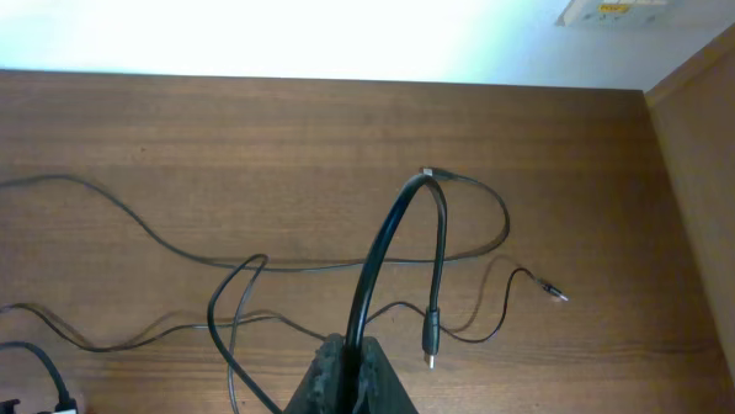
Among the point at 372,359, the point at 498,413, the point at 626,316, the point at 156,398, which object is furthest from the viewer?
the point at 626,316

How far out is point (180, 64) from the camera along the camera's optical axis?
1.873 ft

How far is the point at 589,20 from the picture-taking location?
0.52 meters

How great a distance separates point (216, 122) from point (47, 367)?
0.36 metres

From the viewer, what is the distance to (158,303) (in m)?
0.48

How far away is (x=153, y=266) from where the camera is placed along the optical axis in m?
0.49

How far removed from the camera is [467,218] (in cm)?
56.4

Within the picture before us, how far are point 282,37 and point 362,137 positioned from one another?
17.3 centimetres

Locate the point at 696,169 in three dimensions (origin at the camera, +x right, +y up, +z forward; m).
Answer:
(0.482, 0.055, 0.595)

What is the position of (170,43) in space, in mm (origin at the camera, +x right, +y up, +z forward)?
(-267, 221, 531)

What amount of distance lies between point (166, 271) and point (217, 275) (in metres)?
0.06

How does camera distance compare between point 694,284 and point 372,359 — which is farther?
point 694,284

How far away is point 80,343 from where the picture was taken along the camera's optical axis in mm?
453

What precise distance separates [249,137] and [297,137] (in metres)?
0.07

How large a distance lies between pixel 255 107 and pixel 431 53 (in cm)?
26.7

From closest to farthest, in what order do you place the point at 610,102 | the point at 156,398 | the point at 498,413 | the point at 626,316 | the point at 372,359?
the point at 372,359 → the point at 156,398 → the point at 498,413 → the point at 626,316 → the point at 610,102

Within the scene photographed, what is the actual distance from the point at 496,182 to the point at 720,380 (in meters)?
0.38

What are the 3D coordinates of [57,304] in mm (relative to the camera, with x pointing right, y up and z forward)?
(-372, -117, 464)

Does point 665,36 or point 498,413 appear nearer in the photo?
point 498,413

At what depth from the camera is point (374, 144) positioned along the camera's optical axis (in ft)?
1.93

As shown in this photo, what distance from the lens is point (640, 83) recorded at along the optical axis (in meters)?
0.67

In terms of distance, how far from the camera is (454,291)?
527 mm

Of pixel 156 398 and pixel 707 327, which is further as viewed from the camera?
pixel 707 327
